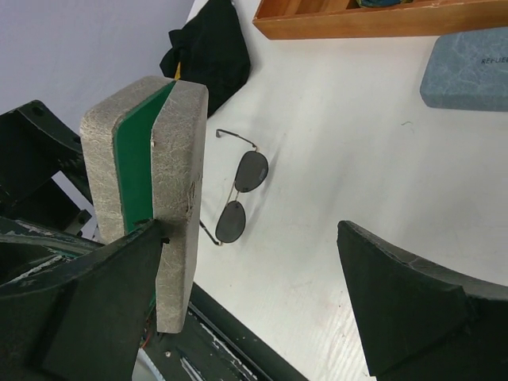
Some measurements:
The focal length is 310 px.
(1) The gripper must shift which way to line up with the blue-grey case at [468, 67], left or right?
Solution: Right.
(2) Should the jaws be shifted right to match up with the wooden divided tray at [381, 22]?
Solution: Yep.
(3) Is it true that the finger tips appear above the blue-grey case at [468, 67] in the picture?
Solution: Nope.
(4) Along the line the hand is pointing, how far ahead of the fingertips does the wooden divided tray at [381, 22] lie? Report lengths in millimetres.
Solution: 296 millimetres.
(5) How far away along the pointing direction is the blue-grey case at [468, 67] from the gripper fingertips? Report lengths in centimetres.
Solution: 18.2 centimetres.
